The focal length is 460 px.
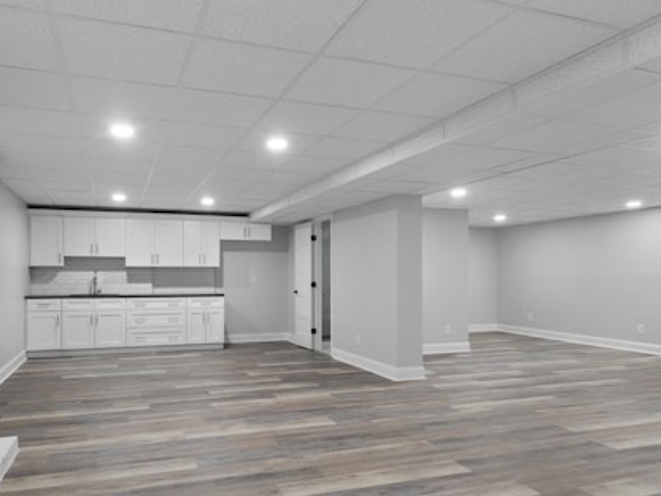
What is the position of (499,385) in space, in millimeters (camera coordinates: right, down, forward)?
(1845, 1557, 5397)

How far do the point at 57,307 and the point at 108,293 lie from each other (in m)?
0.99

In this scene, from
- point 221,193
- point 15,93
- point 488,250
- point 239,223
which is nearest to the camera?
point 15,93

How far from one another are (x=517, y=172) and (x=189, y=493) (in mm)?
4088

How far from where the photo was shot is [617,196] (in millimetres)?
6723

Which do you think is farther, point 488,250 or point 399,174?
point 488,250

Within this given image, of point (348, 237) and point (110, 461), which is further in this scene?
point (348, 237)

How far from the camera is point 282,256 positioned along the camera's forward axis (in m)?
8.69

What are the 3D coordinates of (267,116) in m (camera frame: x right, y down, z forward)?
(-0.44, -0.87, 3.11)

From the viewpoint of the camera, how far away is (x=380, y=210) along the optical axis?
5.84 m

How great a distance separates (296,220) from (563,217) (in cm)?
476

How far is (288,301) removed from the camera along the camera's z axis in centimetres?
863

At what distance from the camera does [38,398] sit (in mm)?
4129

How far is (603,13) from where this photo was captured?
215cm

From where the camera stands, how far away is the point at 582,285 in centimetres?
890

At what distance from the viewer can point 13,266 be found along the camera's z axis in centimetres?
543

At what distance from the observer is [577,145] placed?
384 cm

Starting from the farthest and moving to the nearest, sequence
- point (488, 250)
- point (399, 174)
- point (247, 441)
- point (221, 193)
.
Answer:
point (488, 250)
point (221, 193)
point (399, 174)
point (247, 441)

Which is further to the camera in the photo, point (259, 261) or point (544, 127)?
point (259, 261)

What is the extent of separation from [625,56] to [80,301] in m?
6.82

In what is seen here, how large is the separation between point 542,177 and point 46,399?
5.49 meters

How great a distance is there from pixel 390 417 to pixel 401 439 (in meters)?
0.54

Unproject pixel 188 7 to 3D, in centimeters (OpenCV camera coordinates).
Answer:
(-58, -96, 184)
